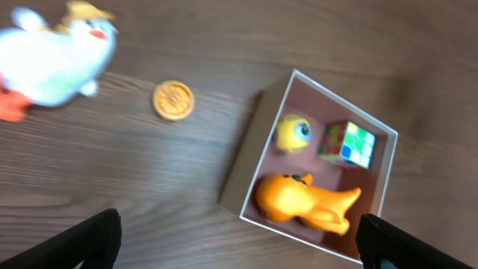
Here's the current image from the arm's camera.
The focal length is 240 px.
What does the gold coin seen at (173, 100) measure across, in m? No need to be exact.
0.05 meters
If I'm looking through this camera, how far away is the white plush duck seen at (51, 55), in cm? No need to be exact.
24 centimeters
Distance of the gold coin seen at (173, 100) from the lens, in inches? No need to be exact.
12 inches
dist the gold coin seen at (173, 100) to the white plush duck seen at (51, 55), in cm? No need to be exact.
13 centimeters
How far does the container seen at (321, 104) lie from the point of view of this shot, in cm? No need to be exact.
36 centimeters
